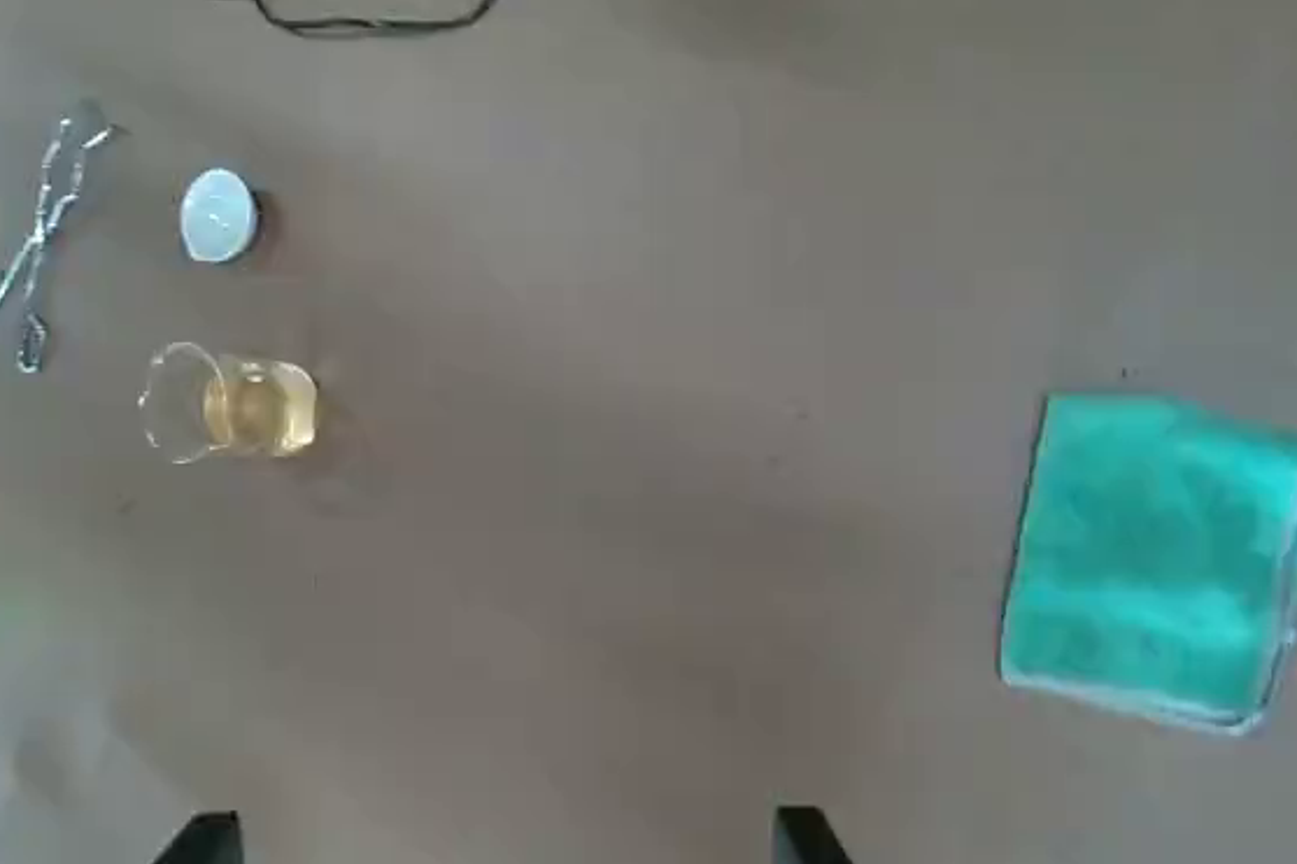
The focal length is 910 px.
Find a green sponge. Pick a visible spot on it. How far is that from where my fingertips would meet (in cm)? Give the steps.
Where the fingertips would meet: at (517, 813), depth ≈ 15.6 cm
Green sponge: at (1156, 585), depth ≈ 42.4 cm
Forward = object depth − fingertip depth = 42.4 − 15.6 = 26.8 cm
Right of the fingertips ≈ 28.8 cm
Down from the fingertips ≈ -1.3 cm
Straight-line distance = √(forward² + right² + down²) = √(26.8² + 28.8² + (-1.3)²) = 39.4 cm
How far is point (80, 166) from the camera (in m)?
0.75
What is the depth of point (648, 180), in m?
0.54
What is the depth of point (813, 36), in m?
0.49
